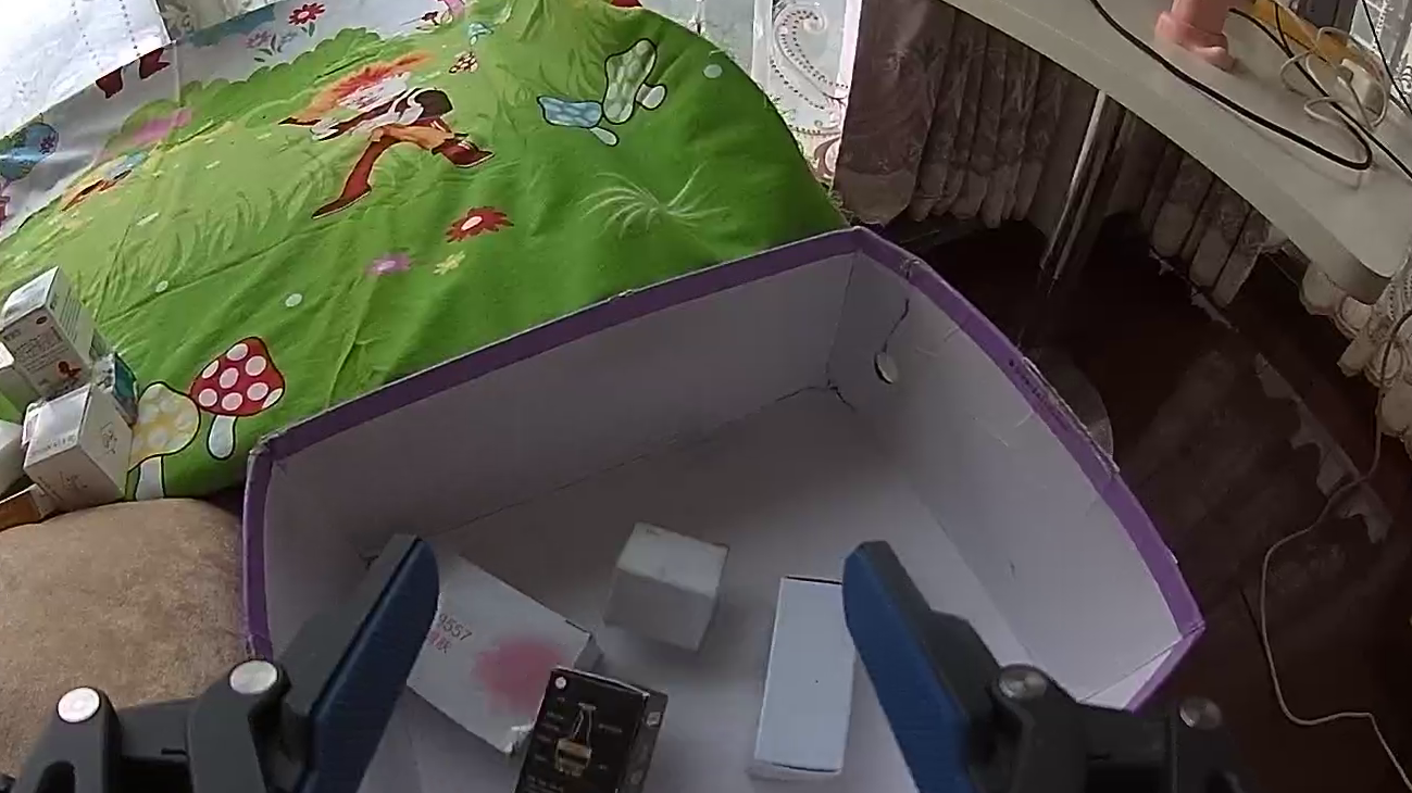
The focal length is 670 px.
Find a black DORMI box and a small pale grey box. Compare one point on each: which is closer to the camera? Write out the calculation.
Black DORMI box: at (582, 777), depth ≈ 20.1 cm
Small pale grey box: at (669, 583), depth ≈ 27.2 cm
Depths: 20.1 < 27.2
Answer: black DORMI box
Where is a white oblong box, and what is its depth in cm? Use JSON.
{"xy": [804, 676], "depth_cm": 24.2}
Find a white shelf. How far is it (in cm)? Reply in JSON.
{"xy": [1069, 5], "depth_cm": 32.3}
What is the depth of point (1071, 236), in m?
0.670
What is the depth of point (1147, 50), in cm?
27.3
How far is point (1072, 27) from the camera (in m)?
0.292
